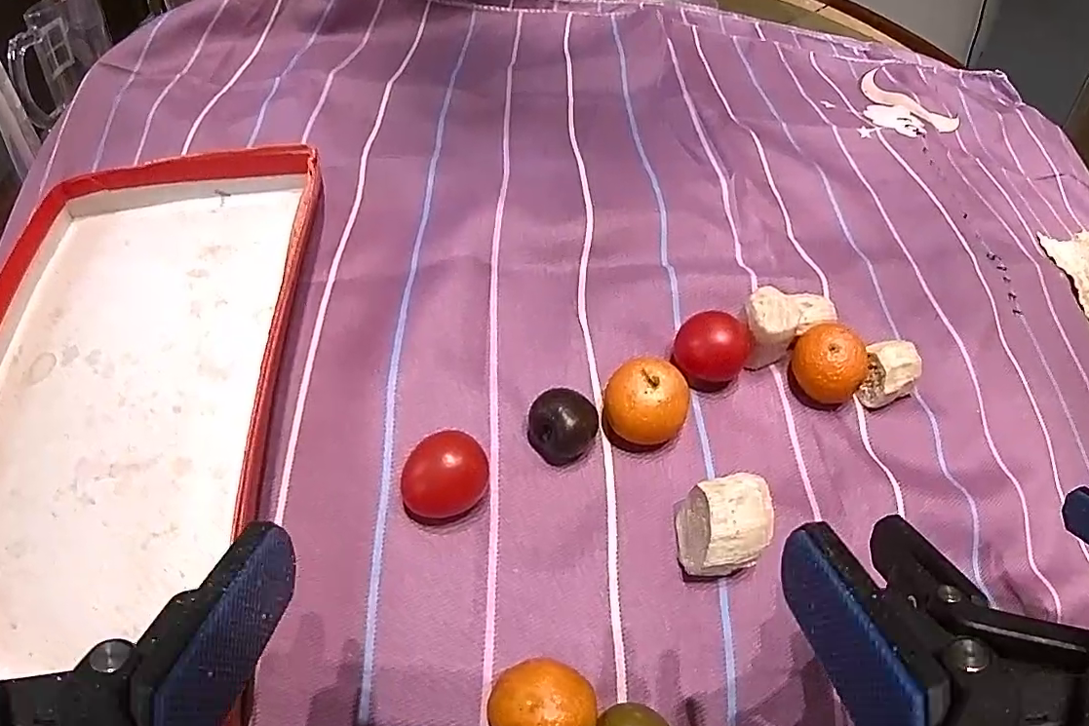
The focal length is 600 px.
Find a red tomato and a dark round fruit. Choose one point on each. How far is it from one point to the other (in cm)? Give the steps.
Red tomato: pixel (442, 474), depth: about 20.3 cm
Dark round fruit: pixel (561, 421), depth: about 22.4 cm
Difference in the image plane: about 4.5 cm
Depth difference = 22.4 - 20.3 = 2.1 cm
Distance = sqrt(difference in the image plane^2 + depth difference^2) = sqrt(4.5^2 + 2.1^2) = 5.0 cm
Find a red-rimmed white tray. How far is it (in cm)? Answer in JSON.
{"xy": [95, 443], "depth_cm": 22.0}
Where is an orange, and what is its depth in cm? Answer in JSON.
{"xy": [539, 703], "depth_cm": 15.6}
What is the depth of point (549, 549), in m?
0.212
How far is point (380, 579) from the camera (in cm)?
20.0
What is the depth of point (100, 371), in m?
0.244
